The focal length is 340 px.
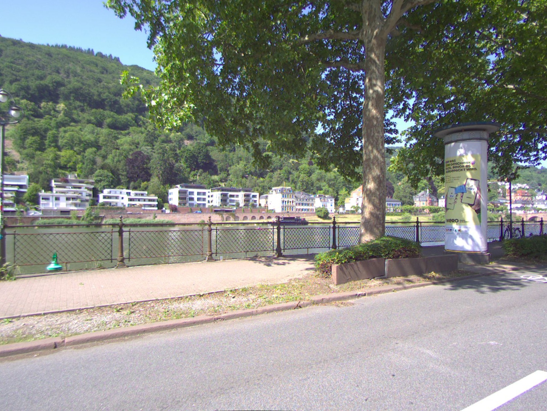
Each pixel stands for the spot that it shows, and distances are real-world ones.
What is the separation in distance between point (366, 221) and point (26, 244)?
8.29m

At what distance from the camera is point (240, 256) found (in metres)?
10.6

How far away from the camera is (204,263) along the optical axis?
903 centimetres

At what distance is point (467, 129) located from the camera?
36.2ft

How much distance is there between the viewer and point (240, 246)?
10.6m

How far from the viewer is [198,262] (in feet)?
30.0

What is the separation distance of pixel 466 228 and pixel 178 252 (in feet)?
29.6

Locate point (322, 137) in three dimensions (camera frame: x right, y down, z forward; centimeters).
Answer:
(247, -329, 1712)

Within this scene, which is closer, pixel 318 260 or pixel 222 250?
pixel 318 260

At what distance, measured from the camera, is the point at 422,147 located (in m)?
19.7

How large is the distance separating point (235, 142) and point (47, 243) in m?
5.16

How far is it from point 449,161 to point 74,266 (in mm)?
11630

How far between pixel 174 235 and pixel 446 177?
9013mm

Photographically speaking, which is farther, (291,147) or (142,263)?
(291,147)

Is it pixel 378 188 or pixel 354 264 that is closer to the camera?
pixel 354 264

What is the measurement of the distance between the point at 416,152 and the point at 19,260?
20.3m

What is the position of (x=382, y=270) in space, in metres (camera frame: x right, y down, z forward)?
(2.54, 1.47, 7.99)

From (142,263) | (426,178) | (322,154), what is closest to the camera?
(142,263)

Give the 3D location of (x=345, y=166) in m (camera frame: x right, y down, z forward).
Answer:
(3.54, -1.84, 16.80)

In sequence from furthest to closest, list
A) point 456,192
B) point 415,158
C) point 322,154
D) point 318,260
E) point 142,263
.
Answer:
point 415,158 > point 322,154 > point 456,192 > point 142,263 > point 318,260

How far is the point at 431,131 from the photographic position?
39.0 ft

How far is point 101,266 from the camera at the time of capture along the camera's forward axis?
27.4 feet

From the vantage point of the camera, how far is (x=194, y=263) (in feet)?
29.9
